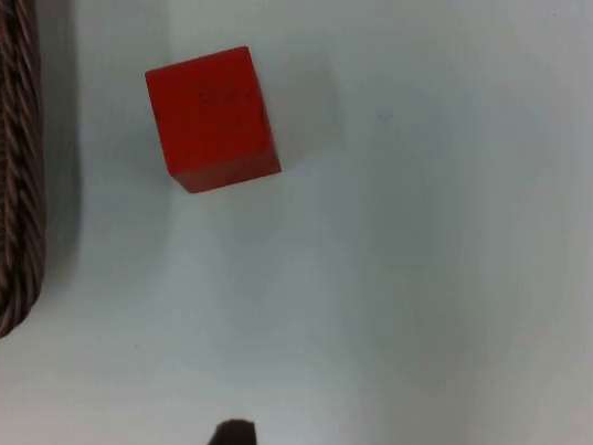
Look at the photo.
is the red cube over 9.9 centimeters wide Answer: No
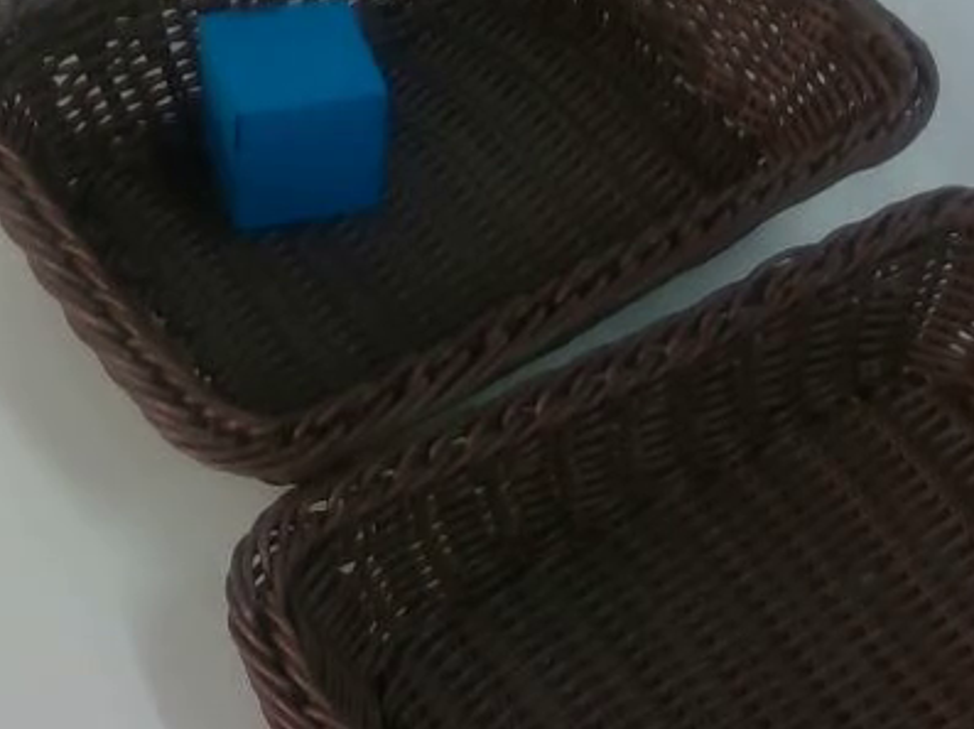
is the blue cube over 4.3 centimeters wide Answer: Yes
